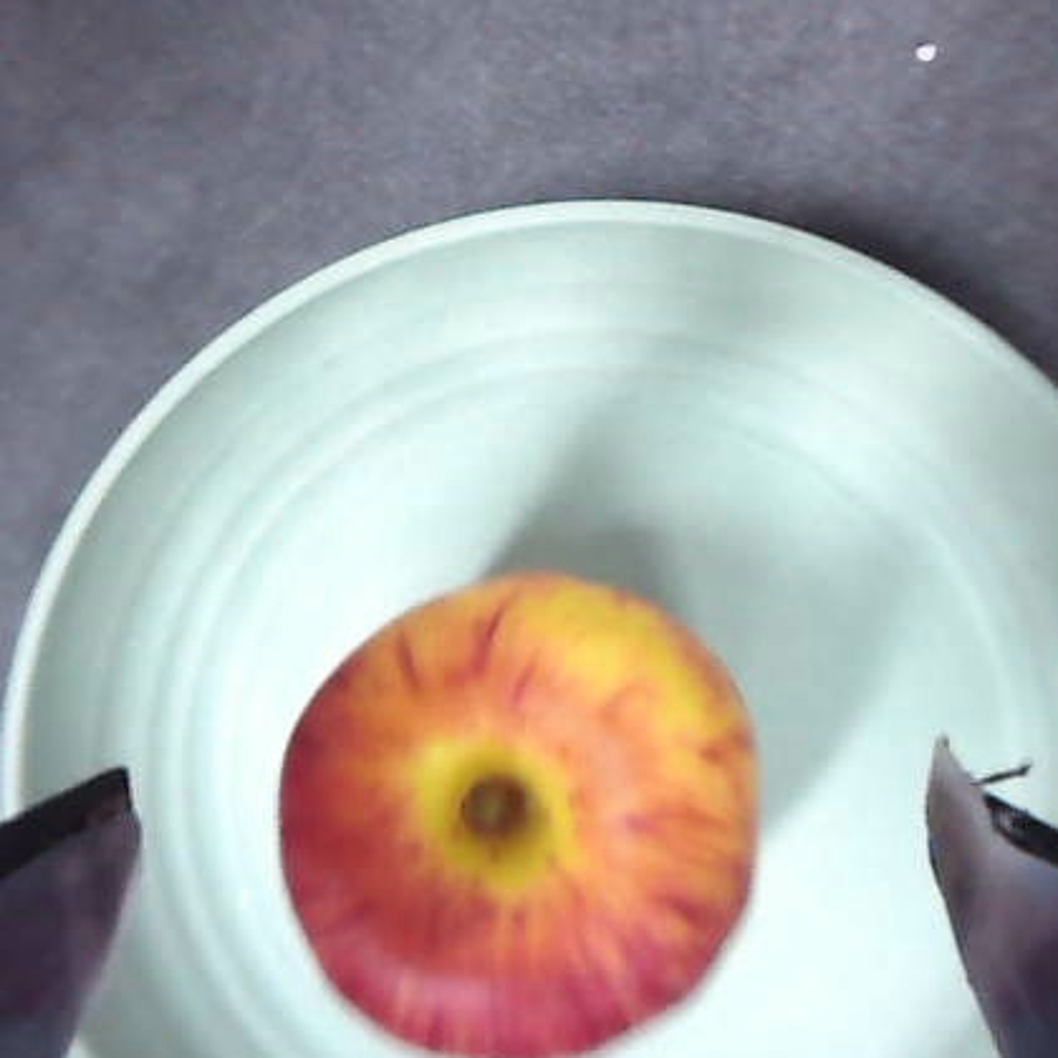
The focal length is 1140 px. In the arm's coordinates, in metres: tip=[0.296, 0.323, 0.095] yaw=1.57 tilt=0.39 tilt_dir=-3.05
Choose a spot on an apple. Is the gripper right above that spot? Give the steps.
Apple: pixel (516, 799)
Going straight down, the gripper lands at: (547, 785)
Gap right in the image: about -0.004 m
Gap up in the image: about -0.002 m
Image right, in the arm's axes = (cos(yaw), sin(yaw)) = (cos(1.57), sin(1.57)) = (0.001, 1.000)
Image up, in the arm's axes = (-sin(yaw), cos(yaw)) = (-1.000, 0.001)
Move = gap right * image right + gap up * image up = -0.004 * (0.001, 1.000) + (-0.002) * (-1.000, 0.001) = (0.002, -0.004) m
Target = tip + move = (0.296, 0.323) + (0.002, -0.004) = (0.298, 0.319) m
Distance to move = sqrt(0.002^2 + (-0.004)^2) = 0.004 m
Lined up (within 0.02 m)? 0.004 < 0.02, so yes
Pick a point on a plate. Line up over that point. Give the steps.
Plate: pixel (708, 410)
Going straight down, the gripper lands at: (547, 785)
Gap right in the image: about 0.026 m
Gap up in the image: about 0.059 m
Image right, in the arm's axes = (cos(yaw), sin(yaw)) = (cos(1.57), sin(1.57)) = (0.001, 1.000)
Image up, in the arm's axes = (-sin(yaw), cos(yaw)) = (-1.000, 0.001)
Move = gap right * image right + gap up * image up = 0.026 * (0.001, 1.000) + 0.059 * (-1.000, 0.001) = (-0.059, 0.026) m
Target = tip + move = (0.296, 0.323) + (-0.059, 0.026) = (0.237, 0.349) m
Distance to move = sqrt((-0.059)^2 + 0.026^2) = 0.064 m
Already lined up (within 0.02 m)? 0.064 >= 0.02, so no
